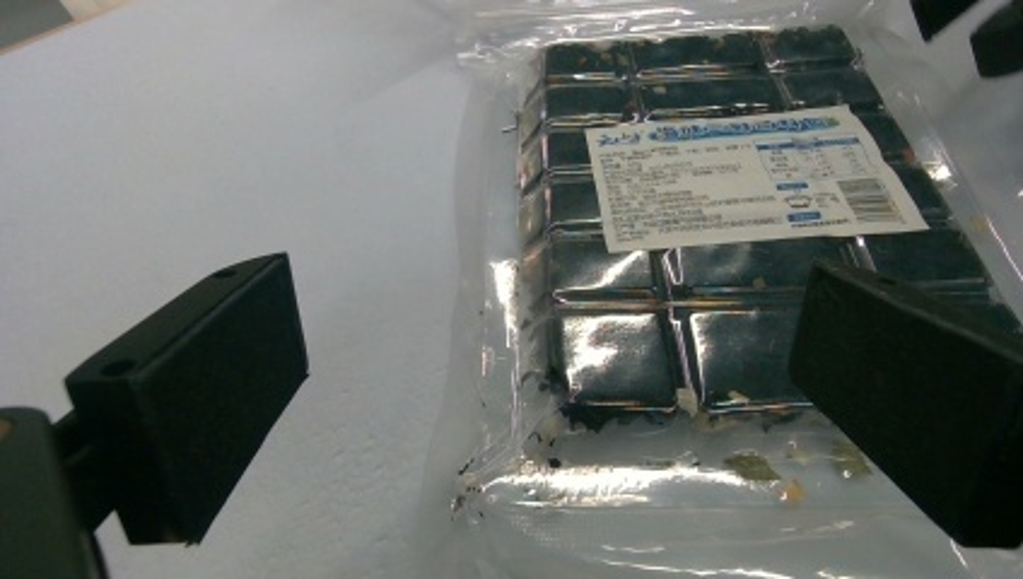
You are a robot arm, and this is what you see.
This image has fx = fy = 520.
Operator: Next: overall length of the white label.
A: 44 centimetres
B: 9 centimetres
C: 20 centimetres
D: 4 centimetres
Robot: B
